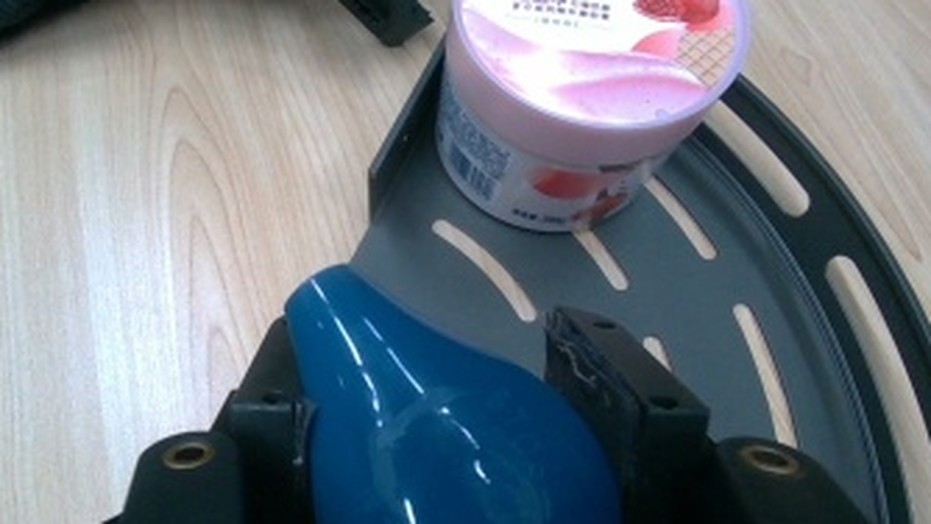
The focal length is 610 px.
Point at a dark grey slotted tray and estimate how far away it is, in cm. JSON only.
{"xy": [684, 294], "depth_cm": 24.1}
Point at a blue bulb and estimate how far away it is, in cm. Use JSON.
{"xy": [466, 497], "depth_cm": 7.0}
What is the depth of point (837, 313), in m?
0.230
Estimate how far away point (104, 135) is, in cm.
26.3
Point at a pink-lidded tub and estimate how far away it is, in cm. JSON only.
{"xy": [589, 76], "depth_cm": 18.8}
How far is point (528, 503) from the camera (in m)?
0.070
